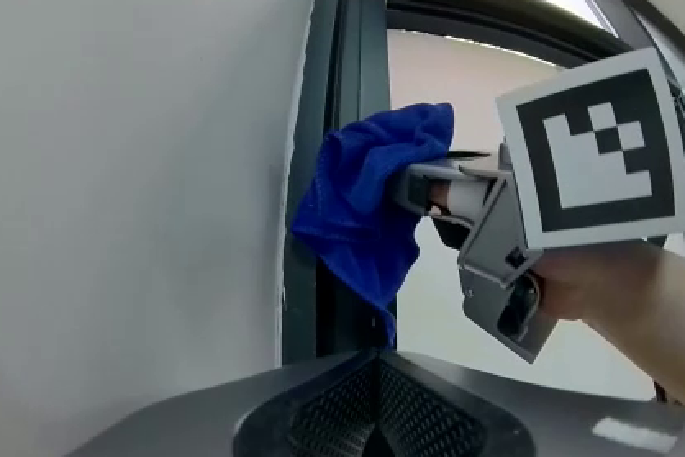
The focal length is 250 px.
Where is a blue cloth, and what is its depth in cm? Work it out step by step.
Position in the image: (348, 221)
Opposite edges: (308, 191), (417, 222)
Span in pixels = √((417 − 308)² + (222 − 191)²) = 113 px
True span ≈ 7.8 cm
Depth = focal length × true span / span in pixels = 250 × 7.8 / 113 = 17.3 cm
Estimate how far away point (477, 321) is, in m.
0.152
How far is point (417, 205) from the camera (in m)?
0.151
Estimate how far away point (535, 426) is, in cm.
4.7
